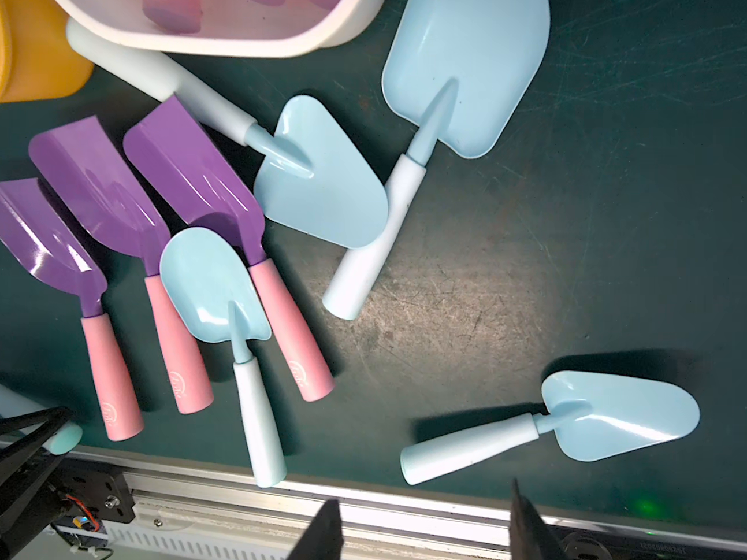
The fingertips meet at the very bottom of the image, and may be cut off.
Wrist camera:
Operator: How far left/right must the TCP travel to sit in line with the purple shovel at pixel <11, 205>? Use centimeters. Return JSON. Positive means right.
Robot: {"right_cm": -28.8}
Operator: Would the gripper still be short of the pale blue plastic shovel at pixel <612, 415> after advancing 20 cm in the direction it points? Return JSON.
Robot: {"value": false}
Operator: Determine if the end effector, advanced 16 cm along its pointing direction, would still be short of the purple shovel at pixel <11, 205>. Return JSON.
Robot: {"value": true}
